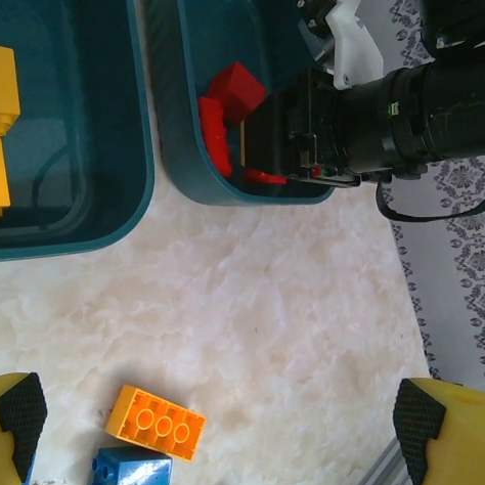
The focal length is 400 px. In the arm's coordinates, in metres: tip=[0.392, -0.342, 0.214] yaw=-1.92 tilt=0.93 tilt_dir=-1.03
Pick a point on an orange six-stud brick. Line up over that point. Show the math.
Orange six-stud brick: pixel (155, 424)
Where the gripper would land: (8, 359)
Offset right in the image ≈ 0.090 m
Offset up in the image ≈ -0.043 m
Image right, in the arm's axes = (cos(yaw), sin(yaw)) = (cos(-1.92), sin(-1.92)) = (-0.342, -0.940)
Image up, in the arm's axes = (-sin(yaw), cos(yaw)) = (0.940, -0.342)
Move = offset right * image right + offset up * image up = 0.090 * (-0.342, -0.940) + (-0.043) * (0.940, -0.342) = (-0.071, -0.070) m
Target = tip + move = (0.392, -0.342) + (-0.071, -0.070) = (0.321, -0.412) m
Distance to move = sqrt((-0.071)^2 + (-0.070)^2) = 0.100 m
Already lined up (within 0.02 m)? 0.100 >= 0.02, so no
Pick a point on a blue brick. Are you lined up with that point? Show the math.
Blue brick: pixel (133, 473)
Where the gripper would land: (8, 359)
Offset right in the image ≈ 0.071 m
Offset up in the image ≈ -0.068 m
Image right, in the arm's axes = (cos(yaw), sin(yaw)) = (cos(-1.92), sin(-1.92)) = (-0.342, -0.940)
Image up, in the arm's axes = (-sin(yaw), cos(yaw)) = (0.940, -0.342)
Move = offset right * image right + offset up * image up = 0.071 * (-0.342, -0.940) + (-0.068) * (0.940, -0.342) = (-0.088, -0.043) m
Target = tip + move = (0.392, -0.342) + (-0.088, -0.043) = (0.304, -0.385) m
Distance to move = sqrt((-0.088)^2 + (-0.043)^2) = 0.098 m
Lined up (within 0.02 m)? 0.098 >= 0.02, so no
